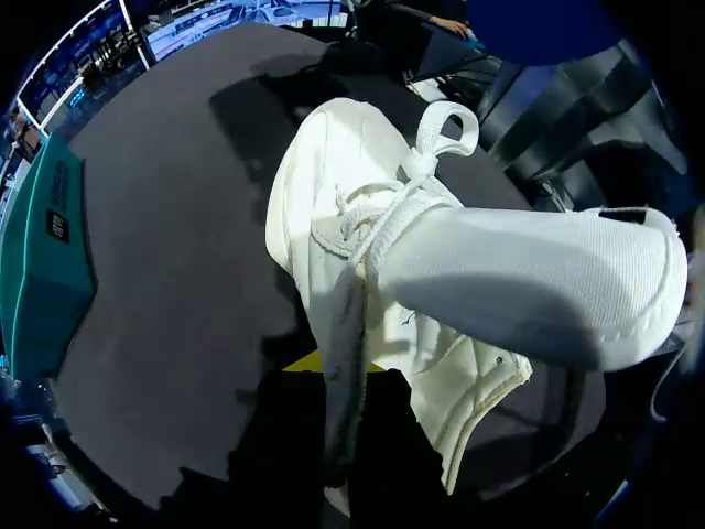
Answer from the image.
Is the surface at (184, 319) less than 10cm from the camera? No.
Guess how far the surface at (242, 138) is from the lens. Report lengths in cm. 26.0cm.
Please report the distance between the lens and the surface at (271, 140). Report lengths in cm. 26.3cm.
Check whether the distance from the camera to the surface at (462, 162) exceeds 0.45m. No.
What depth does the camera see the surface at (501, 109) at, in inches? 17.2in.
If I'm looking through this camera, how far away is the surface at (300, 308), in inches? 8.7in.
